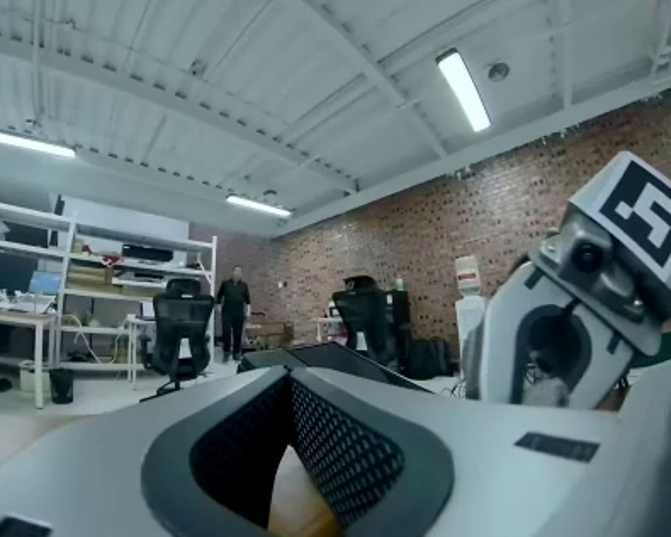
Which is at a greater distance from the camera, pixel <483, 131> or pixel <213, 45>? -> pixel <483, 131>
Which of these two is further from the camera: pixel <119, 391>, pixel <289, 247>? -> pixel <289, 247>
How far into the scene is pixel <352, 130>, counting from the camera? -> approx. 2.89 metres
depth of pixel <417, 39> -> approx. 1.69 metres
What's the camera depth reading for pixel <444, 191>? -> approx. 3.37 metres
